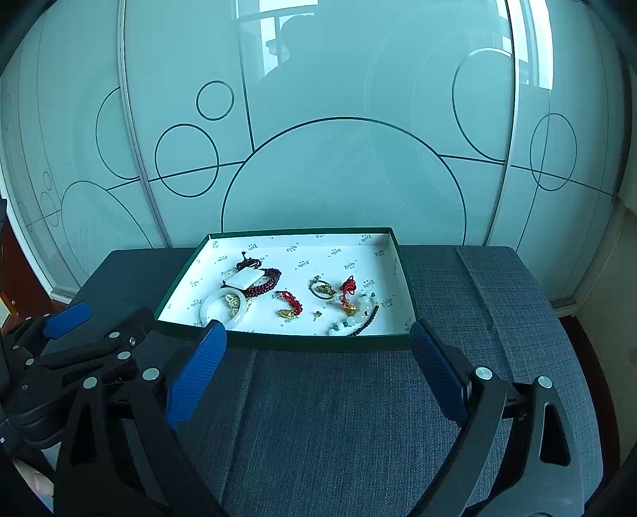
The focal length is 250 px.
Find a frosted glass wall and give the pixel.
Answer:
(342, 119)

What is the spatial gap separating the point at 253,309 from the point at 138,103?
0.452m

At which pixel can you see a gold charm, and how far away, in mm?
[285, 313], 310 mm

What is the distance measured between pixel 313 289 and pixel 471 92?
412mm

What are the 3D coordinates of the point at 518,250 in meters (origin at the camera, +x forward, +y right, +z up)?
(0.473, 0.510, 0.021)

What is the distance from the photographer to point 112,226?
0.490 m

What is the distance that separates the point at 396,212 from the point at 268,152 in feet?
0.812

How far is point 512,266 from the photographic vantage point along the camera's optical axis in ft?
1.141

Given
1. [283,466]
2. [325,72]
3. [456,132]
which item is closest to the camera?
[283,466]

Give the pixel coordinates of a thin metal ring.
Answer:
(321, 289)

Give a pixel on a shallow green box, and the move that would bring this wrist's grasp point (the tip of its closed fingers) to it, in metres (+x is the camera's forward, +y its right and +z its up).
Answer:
(286, 343), offset (0.127, -0.036, -0.056)

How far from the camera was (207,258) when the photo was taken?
0.415 m

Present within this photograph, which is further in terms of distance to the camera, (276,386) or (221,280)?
(221,280)

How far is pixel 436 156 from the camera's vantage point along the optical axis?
35.2cm

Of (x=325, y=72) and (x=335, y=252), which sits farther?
(x=335, y=252)

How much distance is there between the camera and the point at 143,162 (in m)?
0.384

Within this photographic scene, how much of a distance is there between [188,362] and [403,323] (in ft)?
0.880

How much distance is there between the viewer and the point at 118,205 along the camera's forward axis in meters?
0.450

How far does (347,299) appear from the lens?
0.311 m

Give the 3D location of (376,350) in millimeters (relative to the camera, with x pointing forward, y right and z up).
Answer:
(257, 65, -103)

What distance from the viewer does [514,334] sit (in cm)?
24.4
